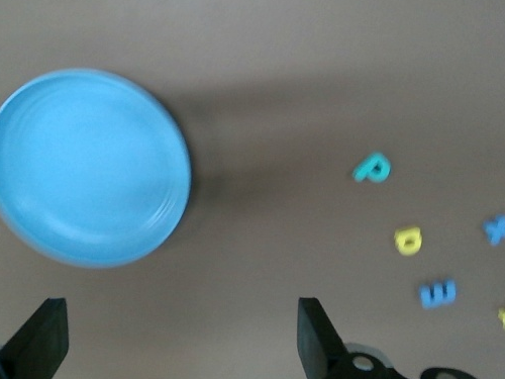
### Straight-line distance, gripper fingertips to the blue plate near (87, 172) in centimetres?
Estimated at 26.0 cm.

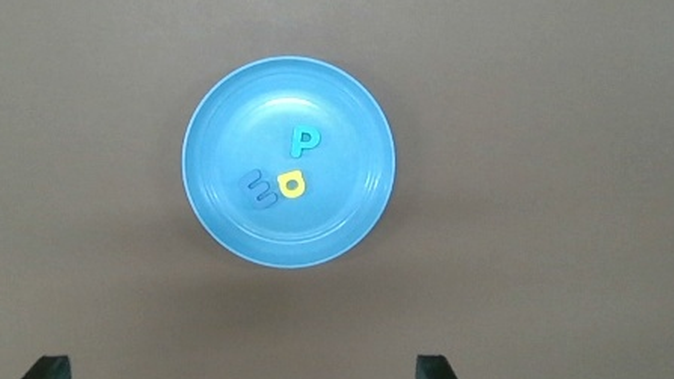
### Straight-line distance, gripper fingertips to the blue plate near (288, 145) in centimetres?
Estimated at 40.0 cm.

